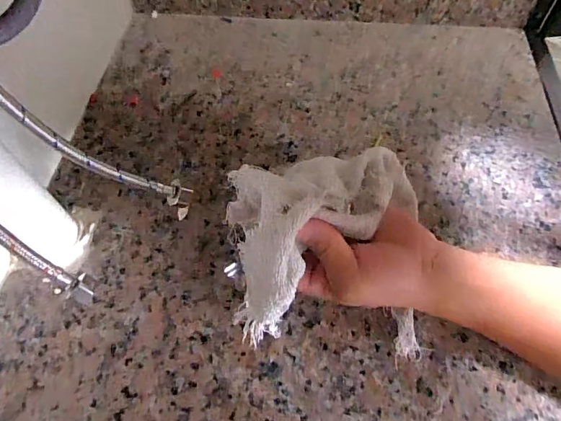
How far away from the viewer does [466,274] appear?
31.8 cm

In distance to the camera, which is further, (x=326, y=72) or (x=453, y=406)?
(x=326, y=72)

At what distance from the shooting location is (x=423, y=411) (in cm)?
32.1

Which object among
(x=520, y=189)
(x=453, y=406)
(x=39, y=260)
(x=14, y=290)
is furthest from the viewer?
(x=520, y=189)

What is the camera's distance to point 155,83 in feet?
1.742

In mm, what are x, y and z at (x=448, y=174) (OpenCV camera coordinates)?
(180, -38, 441)

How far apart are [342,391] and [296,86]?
35.6cm

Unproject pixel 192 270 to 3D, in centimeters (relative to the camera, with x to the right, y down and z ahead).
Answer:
(-8.3, 5.7, 39.0)

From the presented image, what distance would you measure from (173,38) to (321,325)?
0.452 meters

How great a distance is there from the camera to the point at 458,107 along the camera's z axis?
0.494 m

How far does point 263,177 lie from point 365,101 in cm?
25.6

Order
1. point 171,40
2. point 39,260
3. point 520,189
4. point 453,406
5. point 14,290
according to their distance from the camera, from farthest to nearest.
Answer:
1. point 171,40
2. point 520,189
3. point 14,290
4. point 453,406
5. point 39,260

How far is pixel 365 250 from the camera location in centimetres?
30.3

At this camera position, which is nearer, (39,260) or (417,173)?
(39,260)

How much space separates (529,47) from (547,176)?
21.5 cm

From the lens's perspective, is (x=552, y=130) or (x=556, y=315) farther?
(x=552, y=130)

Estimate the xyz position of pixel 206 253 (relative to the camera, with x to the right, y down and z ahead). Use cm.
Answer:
(-7.1, 4.1, 39.8)

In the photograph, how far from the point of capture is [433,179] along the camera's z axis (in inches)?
17.22

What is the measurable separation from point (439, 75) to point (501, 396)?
0.380 meters

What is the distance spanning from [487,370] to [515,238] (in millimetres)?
135

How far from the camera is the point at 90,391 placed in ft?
1.097

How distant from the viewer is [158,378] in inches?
13.23

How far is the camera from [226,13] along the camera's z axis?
0.601m
